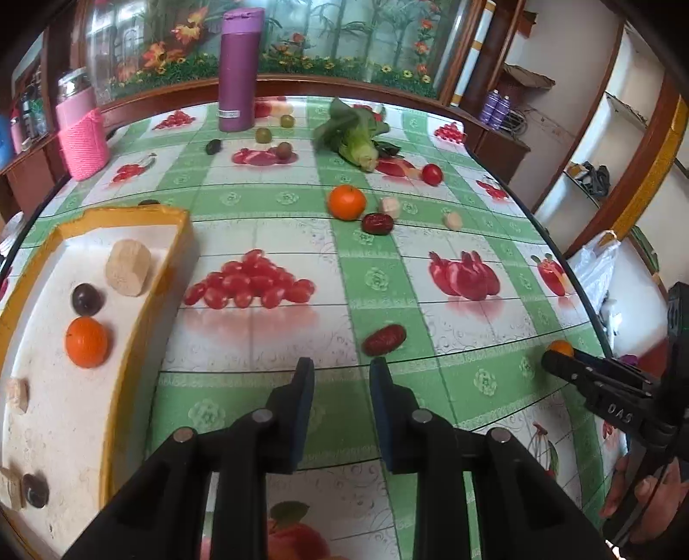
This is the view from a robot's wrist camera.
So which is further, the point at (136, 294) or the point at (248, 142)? It would be the point at (248, 142).
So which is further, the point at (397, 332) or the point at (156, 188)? It would be the point at (156, 188).
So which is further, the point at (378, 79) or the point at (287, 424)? It would be the point at (378, 79).
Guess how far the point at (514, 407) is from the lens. Around 163 mm.
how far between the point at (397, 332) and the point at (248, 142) Roughly 337 mm in a straight line.
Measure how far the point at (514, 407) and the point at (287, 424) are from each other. That's roughly 186 mm.
